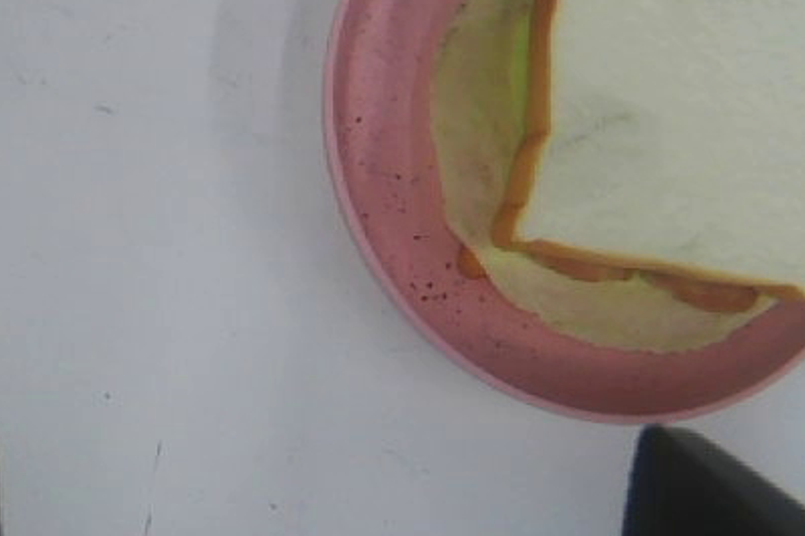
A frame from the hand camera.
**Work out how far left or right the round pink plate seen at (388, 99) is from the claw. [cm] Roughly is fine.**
Right by 3 cm.

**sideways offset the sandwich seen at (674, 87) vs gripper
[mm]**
Right by 120 mm.

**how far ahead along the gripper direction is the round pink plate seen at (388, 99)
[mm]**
253 mm.

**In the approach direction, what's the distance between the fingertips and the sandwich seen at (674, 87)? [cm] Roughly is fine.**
22 cm.

